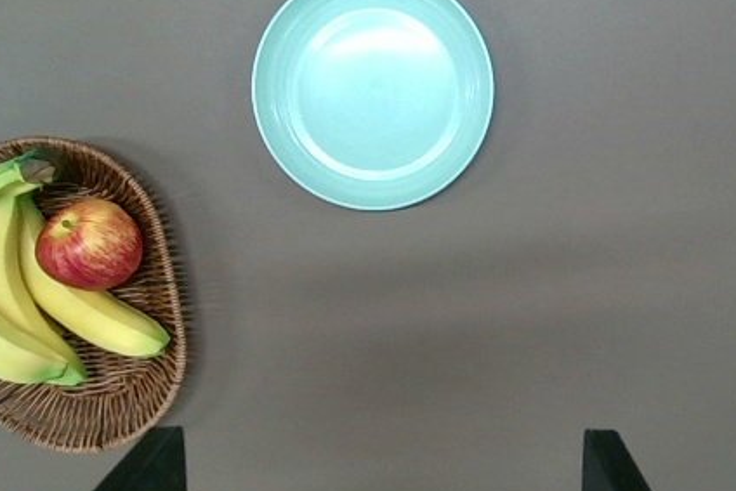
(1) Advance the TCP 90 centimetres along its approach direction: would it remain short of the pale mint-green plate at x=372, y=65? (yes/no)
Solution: no
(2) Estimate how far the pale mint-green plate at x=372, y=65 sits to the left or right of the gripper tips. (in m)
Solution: 0.038 metres to the left
